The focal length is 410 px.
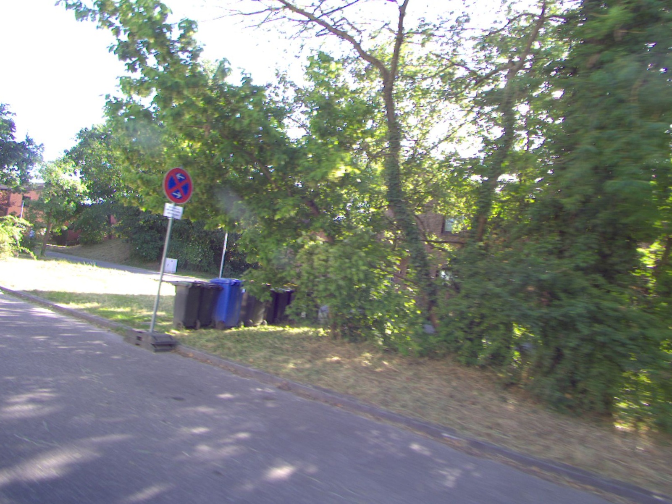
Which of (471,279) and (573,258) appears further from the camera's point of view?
(471,279)

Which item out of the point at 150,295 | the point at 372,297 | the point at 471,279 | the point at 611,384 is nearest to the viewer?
the point at 611,384

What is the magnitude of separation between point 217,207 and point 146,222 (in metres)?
22.8

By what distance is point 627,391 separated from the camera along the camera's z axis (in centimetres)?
523

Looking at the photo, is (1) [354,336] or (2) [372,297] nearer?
(2) [372,297]

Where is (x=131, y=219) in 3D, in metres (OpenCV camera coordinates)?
(-14.73, -2.28, 29.70)

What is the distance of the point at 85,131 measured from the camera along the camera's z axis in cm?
3665

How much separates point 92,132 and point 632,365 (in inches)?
1647

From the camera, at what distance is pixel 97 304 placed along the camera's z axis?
31.9 ft

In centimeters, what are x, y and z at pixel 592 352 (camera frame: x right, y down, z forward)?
(320, 121, 519)

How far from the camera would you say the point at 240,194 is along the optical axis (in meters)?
8.87

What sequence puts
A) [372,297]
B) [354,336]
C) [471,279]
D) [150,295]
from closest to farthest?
1. [471,279]
2. [372,297]
3. [354,336]
4. [150,295]

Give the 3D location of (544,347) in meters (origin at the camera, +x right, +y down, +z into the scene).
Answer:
(2.87, 1.26, 5.70)

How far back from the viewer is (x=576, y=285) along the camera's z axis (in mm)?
5377

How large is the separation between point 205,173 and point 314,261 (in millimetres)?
2605

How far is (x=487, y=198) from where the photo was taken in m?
7.37

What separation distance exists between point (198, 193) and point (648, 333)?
7.77 meters

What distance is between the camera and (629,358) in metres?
4.91

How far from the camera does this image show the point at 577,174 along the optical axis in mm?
4595

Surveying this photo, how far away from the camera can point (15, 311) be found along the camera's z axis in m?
7.94

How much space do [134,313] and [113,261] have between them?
24.2 meters

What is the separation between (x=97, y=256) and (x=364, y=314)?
98.5 ft
